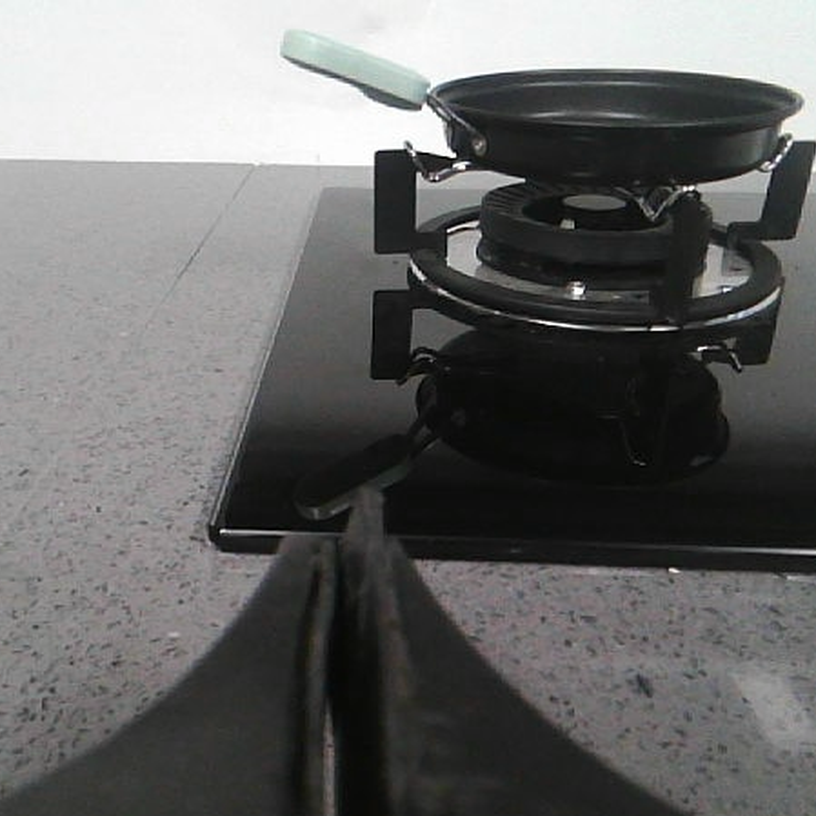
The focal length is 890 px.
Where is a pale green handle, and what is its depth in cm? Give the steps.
Position in the image: (395, 86)
Endpoints: (282, 40), (423, 97)
Apparent size = √((423 - 282)² + (97 - 40)²) = 152 px
Actual size ≈ 6.3 cm
Depth = focal length · actual size / apparent size = 890 · 6.3 / 152 = 36.9 cm
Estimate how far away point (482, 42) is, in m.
0.665
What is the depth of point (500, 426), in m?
0.308
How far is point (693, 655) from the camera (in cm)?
21.2
